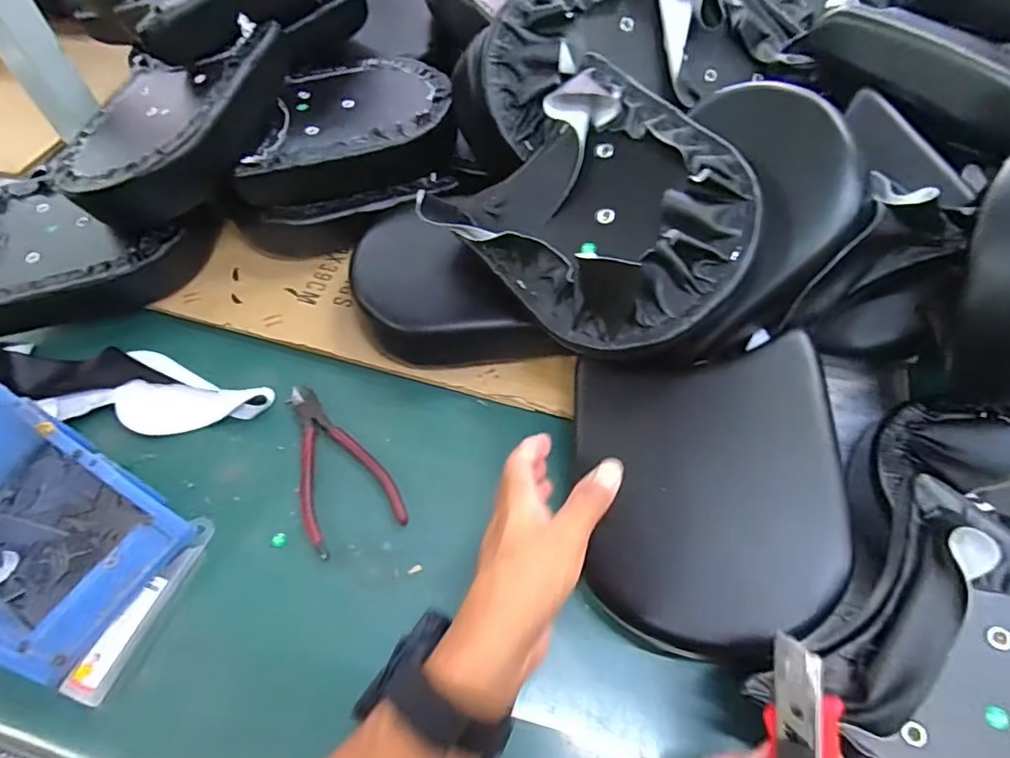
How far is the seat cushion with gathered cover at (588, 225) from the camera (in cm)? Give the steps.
Opposite edges: (542, 101), (740, 281)
True span: about 19.1 cm
Span in the image = sqrt((740 - 542)^2 + (281 - 101)^2) = 268 px
Focal length: about 540 px
Depth = focal length * true span / span in the image = 540 * 19.1 / 268 = 38.5 cm
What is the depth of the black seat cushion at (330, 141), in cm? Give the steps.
Opposite edges: (232, 175), (455, 129)
True span: about 23.3 cm
Span in the image = sqrt((455 - 232)^2 + (175 - 129)^2) = 228 px
Depth = focal length * true span / span in the image = 540 * 23.3 / 228 = 55.2 cm
